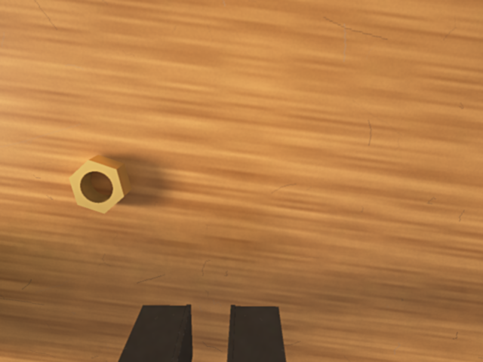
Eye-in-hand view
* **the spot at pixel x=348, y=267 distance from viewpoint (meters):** 0.139
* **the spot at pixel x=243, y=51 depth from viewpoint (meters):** 0.120
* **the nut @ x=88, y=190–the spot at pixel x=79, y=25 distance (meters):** 0.052
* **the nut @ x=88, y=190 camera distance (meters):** 0.130
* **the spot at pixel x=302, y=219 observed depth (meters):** 0.135
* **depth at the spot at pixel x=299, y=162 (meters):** 0.129
